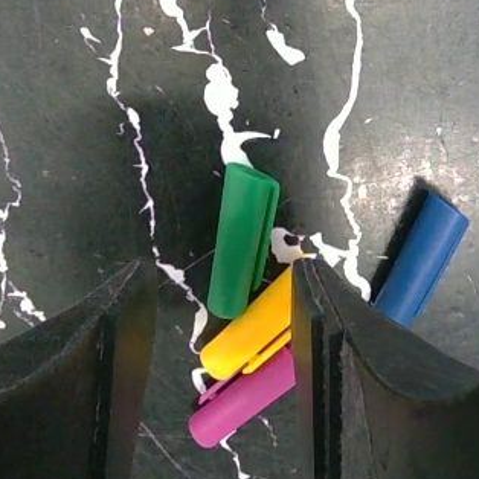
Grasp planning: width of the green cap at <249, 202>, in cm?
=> About 1.4 centimeters.
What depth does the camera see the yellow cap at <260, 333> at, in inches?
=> Around 6.5 inches.
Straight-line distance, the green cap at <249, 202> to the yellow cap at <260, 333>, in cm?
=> Approximately 3.8 centimeters.
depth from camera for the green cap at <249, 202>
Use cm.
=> 15.0 centimeters or so.
